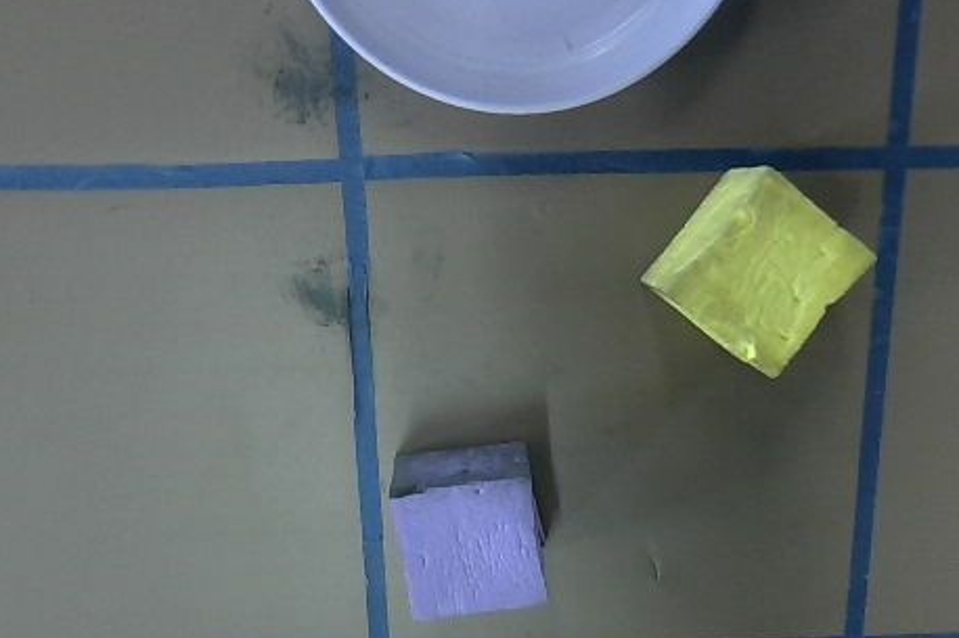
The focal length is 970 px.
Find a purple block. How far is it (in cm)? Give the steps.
Pixel: (470, 536)
Endpoints: (458, 449), (479, 613)
Size in the image = √((479 - 458)² + (613 - 449)²) = 165 px
Physical size ≈ 7.5 cm
Distance = focal length · physical size / size in the image = 970 · 7.5 / 165 = 44.1 cm
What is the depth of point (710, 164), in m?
0.425
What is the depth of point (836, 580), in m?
0.482
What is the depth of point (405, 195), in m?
0.424
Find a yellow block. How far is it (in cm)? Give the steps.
Pixel: (759, 270)
Endpoints: (703, 333), (813, 201)
Size in the image = √((813 - 703)² + (333 - 201)²) = 172 px
Physical size ≈ 6.5 cm
Distance = focal length · physical size / size in the image = 970 · 6.5 / 172 = 36.7 cm
